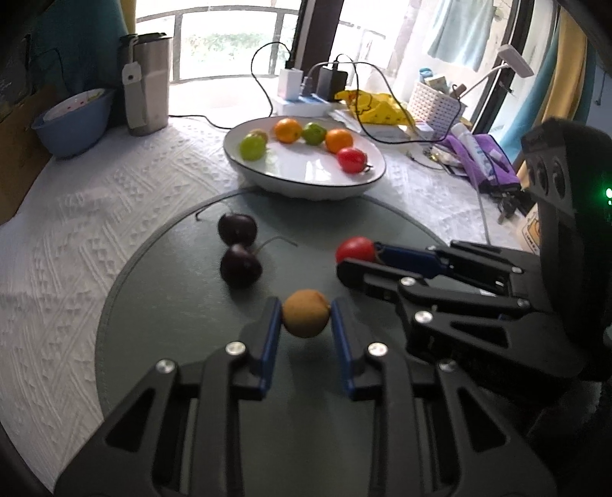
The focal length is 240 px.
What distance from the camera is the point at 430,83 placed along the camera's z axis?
1.102 ft

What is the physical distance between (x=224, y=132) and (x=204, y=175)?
11.3 centimetres

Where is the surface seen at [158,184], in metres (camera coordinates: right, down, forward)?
(-0.151, -0.065, 0.204)

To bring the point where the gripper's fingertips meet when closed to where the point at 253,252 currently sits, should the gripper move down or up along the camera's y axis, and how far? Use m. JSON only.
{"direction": "up", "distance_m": 0.031}

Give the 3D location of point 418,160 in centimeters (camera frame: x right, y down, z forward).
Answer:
(18.9, -14.2, 33.4)

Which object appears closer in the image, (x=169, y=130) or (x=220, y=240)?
(x=220, y=240)

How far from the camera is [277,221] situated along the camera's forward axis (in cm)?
19.4

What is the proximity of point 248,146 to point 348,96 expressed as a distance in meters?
0.243

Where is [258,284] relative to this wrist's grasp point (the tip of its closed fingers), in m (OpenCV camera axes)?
(-0.030, -0.009, 0.024)

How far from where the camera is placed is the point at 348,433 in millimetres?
100

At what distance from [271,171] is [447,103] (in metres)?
0.402

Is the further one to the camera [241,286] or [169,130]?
[169,130]

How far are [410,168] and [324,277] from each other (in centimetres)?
24.7

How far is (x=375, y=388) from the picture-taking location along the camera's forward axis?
65 millimetres

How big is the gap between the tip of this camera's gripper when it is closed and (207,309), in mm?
62

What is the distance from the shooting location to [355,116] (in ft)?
1.139

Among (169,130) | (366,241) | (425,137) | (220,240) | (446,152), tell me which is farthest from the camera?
(425,137)

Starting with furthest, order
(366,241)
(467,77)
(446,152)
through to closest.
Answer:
(467,77) → (446,152) → (366,241)

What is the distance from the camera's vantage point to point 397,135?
1.236ft

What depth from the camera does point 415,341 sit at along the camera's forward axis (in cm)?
8.0

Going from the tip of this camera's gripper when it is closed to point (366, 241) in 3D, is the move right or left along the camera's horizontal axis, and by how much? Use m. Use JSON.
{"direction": "right", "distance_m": 0.041}

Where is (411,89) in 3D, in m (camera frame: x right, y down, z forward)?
(1.066, -1.565, 1.760)

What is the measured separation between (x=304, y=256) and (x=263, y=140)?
0.458 ft

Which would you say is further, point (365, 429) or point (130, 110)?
point (130, 110)

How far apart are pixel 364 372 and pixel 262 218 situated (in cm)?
15.1

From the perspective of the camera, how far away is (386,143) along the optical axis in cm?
31.8

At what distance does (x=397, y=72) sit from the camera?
1.614 metres
